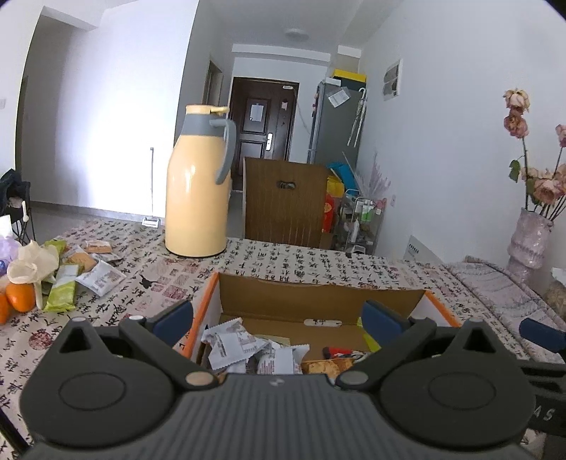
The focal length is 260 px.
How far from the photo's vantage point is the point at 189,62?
226.8 cm

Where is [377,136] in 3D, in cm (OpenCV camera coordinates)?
(94.7, -95.6, 226.8)

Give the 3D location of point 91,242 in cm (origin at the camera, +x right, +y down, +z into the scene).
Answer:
(-40.7, 1.2, 47.3)

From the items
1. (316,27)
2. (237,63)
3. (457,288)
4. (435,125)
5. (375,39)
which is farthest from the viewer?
(237,63)

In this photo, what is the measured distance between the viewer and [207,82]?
3.145 metres

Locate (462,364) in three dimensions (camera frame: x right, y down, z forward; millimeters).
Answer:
(51, 36, 54)

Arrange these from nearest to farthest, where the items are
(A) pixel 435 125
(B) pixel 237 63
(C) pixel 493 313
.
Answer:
(C) pixel 493 313 < (A) pixel 435 125 < (B) pixel 237 63

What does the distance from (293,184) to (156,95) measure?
2.120 metres

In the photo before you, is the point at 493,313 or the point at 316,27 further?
the point at 316,27

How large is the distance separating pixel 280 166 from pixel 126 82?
238.7cm

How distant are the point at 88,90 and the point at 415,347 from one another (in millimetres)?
3581

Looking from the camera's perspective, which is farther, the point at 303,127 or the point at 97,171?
the point at 303,127

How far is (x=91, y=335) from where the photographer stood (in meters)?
0.066

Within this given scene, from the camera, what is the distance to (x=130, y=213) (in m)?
2.704

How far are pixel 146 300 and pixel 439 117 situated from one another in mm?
1631

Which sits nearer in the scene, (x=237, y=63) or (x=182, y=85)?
(x=182, y=85)

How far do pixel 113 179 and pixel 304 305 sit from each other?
3.023m

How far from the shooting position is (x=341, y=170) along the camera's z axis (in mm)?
2621

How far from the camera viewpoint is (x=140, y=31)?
6.437ft

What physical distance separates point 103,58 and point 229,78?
237.4cm

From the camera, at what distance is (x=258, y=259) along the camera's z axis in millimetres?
570

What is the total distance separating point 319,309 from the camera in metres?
0.374

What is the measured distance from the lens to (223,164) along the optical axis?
18.40 inches
